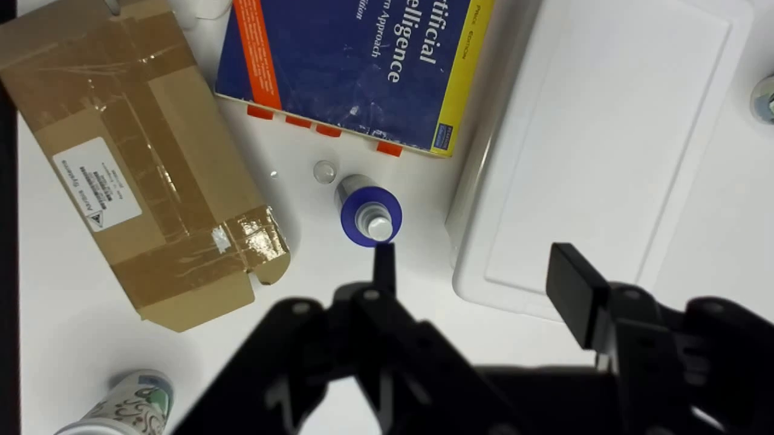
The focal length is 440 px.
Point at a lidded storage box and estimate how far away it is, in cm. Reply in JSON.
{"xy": [610, 139], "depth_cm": 41.2}
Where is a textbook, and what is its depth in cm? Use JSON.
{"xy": [355, 55], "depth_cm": 41.8}
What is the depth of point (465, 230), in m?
0.404
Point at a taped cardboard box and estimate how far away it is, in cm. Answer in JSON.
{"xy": [139, 168], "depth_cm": 39.4}
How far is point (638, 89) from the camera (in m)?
0.407
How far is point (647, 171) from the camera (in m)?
0.423
